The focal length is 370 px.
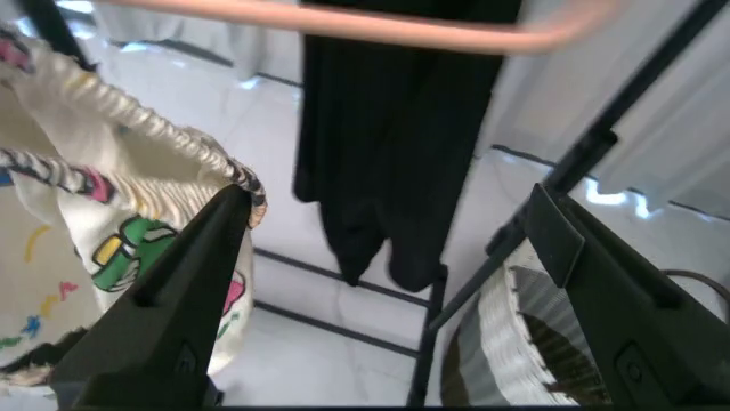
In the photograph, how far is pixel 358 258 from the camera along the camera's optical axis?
0.630m

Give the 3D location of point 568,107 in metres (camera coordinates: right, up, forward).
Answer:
(0.688, 0.326, 1.211)

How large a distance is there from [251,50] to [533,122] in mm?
1077

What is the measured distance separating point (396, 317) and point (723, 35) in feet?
3.618

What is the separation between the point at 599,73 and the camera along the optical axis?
3.576 ft

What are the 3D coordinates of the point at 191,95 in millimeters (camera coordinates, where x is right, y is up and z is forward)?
(-657, 426, 1411)

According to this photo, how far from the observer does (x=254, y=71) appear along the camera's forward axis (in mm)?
1471

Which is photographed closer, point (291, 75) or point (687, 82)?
point (687, 82)

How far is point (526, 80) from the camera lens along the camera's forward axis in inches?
45.43

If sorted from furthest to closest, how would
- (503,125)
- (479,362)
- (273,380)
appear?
1. (503,125)
2. (273,380)
3. (479,362)

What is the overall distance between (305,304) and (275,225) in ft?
0.885

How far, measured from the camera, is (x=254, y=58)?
1432mm

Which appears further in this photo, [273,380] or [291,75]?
[291,75]

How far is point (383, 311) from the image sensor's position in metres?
1.025

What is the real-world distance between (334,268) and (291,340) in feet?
0.758

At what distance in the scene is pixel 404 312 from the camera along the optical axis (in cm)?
103.1

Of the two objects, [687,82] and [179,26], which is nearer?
[687,82]

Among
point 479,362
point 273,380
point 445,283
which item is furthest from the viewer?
point 445,283

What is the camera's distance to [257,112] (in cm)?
140.4

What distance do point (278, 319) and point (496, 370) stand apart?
57.1 centimetres

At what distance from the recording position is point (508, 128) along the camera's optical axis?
1.346 metres

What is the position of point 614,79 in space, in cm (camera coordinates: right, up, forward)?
(76.0, 38.1, 109.2)

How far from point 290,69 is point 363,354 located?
1.096 meters
